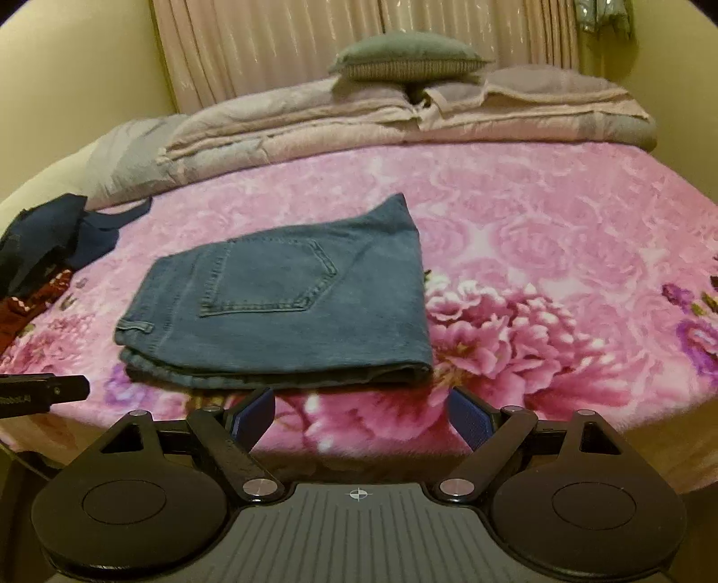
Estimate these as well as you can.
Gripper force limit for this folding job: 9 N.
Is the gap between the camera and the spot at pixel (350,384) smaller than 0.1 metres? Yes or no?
no

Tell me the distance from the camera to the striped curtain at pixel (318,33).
approx. 1.406 metres

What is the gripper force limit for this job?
9 N

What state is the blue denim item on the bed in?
It is folded and lying flat on the bed.

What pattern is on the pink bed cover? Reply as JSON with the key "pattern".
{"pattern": "floral"}

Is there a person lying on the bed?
No, nobody is there.

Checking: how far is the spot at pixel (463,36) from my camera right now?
approx. 1.356 metres

